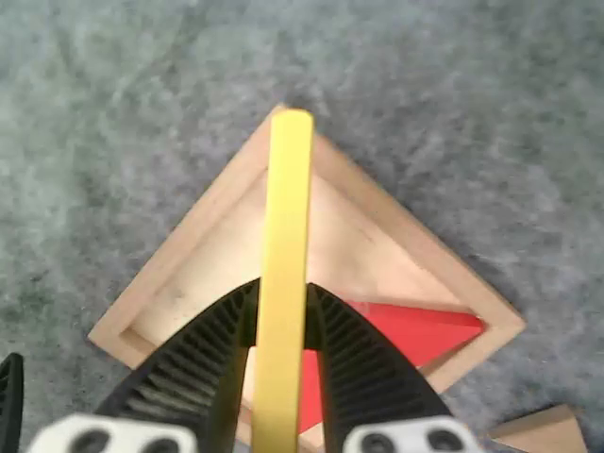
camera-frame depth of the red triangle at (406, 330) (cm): 16
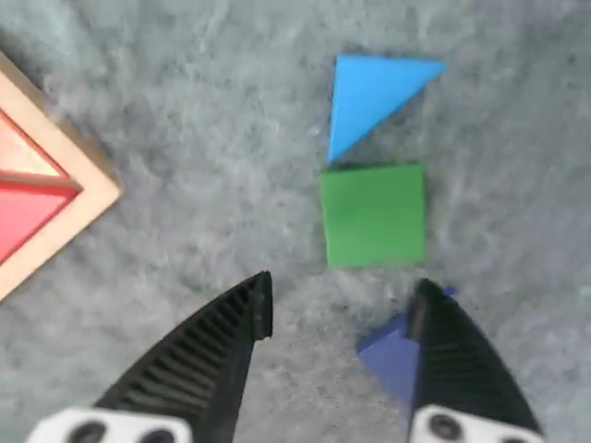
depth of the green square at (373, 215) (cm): 15
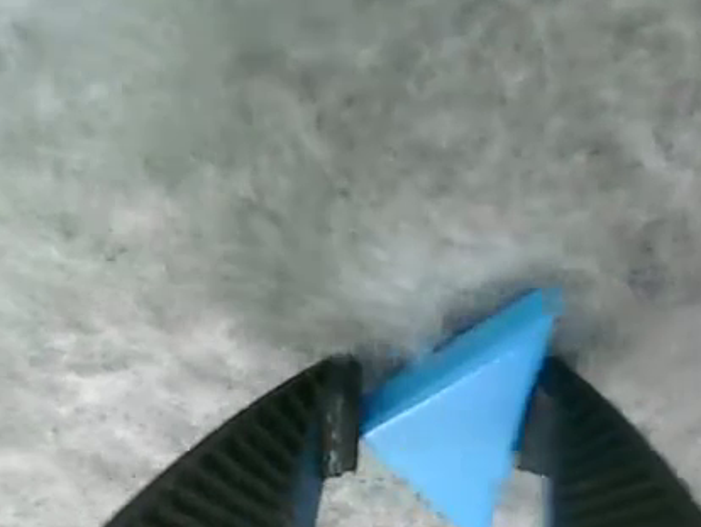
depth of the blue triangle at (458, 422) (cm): 11
